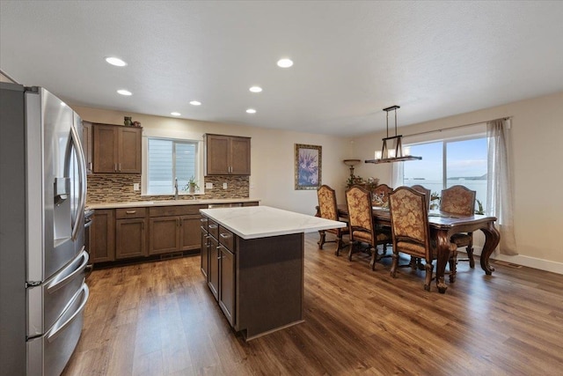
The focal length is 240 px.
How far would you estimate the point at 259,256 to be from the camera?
6.40 feet

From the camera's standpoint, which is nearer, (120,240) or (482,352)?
(482,352)

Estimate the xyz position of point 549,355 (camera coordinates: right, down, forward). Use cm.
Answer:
(192, 120, 174)

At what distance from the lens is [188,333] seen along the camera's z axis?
200 centimetres

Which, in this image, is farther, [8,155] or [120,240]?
[120,240]

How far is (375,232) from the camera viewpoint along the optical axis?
3529 mm

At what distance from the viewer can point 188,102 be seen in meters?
3.71

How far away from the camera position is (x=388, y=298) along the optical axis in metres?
2.60

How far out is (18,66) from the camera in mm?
2521

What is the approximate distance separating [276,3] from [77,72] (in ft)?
8.05

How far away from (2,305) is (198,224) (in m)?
2.97

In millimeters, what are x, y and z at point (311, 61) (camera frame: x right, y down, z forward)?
(303, -1264, 2426)

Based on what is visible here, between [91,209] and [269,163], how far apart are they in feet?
11.0

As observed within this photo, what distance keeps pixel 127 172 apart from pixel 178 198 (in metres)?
0.94

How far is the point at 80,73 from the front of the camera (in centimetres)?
271

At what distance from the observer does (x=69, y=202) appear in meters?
1.55

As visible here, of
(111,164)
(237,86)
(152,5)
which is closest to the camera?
(152,5)

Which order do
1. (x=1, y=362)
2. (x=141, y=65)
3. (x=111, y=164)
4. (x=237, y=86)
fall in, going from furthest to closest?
(x=111, y=164)
(x=237, y=86)
(x=141, y=65)
(x=1, y=362)

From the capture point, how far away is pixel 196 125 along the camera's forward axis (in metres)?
4.80

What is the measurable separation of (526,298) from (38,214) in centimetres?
427

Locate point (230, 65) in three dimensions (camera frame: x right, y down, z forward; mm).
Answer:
(-536, -1273, 2529)

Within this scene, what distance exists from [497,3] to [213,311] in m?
3.29

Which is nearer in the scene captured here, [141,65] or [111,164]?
[141,65]
